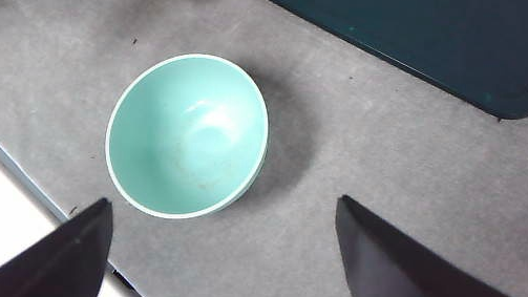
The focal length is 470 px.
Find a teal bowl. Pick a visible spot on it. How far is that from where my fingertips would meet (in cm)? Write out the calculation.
Where the fingertips would meet: at (226, 213), depth ≈ 12.3 cm
Teal bowl: at (187, 143), depth ≈ 38.1 cm
Forward = object depth - fingertip depth = 38.1 - 12.3 = 25.8 cm
Right of the fingertips ≈ -2.9 cm
Down from the fingertips ≈ 0.6 cm
Straight-line distance = √(forward² + right² + down²) = √(25.8² + (-2.9)² + 0.6²) = 26.0 cm
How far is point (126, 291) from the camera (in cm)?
35.8
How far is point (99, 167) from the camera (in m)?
0.402
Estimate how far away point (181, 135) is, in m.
0.383
